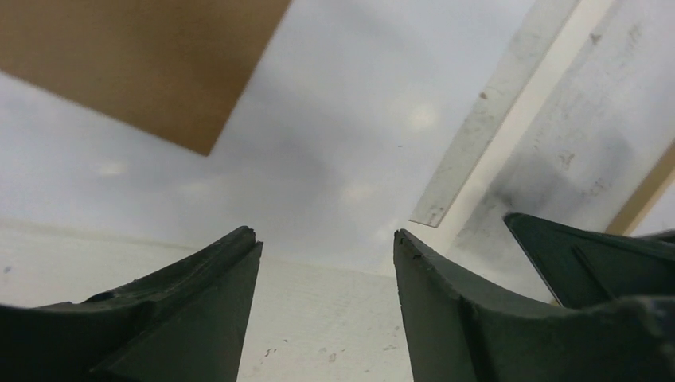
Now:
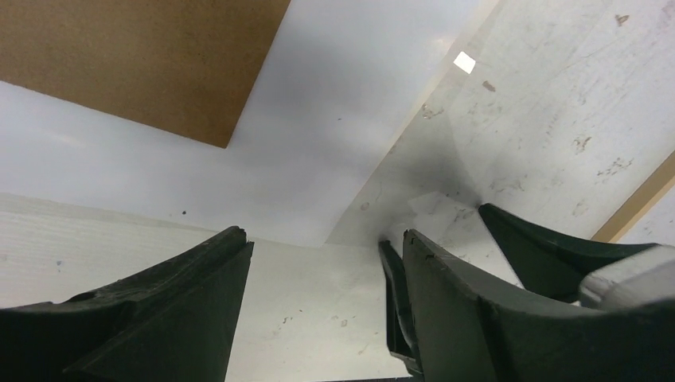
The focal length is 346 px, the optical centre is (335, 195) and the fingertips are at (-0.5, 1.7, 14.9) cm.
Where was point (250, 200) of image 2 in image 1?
[244, 215]
